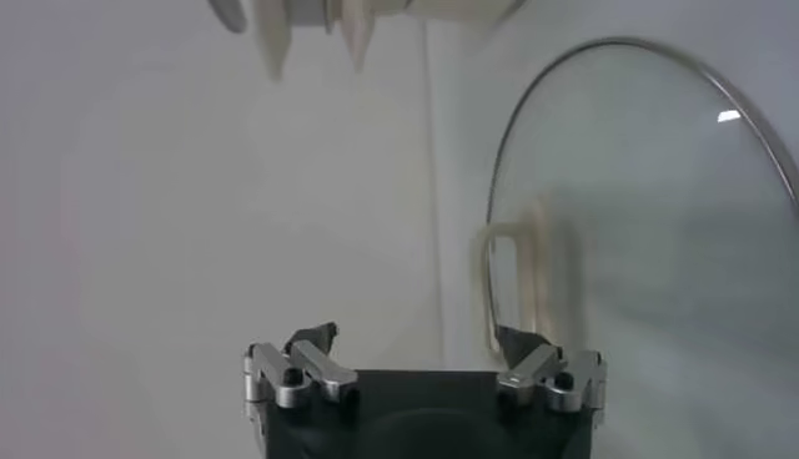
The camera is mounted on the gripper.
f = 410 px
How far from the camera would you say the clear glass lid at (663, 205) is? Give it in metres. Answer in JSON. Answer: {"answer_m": 0.201}
